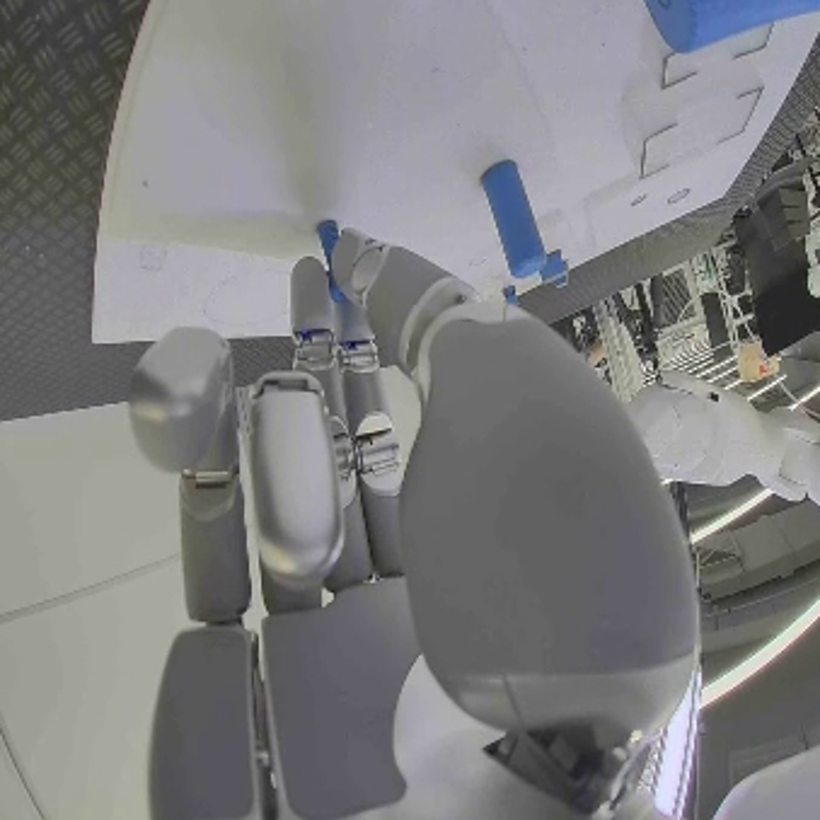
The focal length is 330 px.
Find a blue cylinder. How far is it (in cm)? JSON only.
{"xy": [506, 194], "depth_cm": 12.2}
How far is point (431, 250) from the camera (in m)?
0.196
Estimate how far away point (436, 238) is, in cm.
18.3
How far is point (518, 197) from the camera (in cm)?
12.1
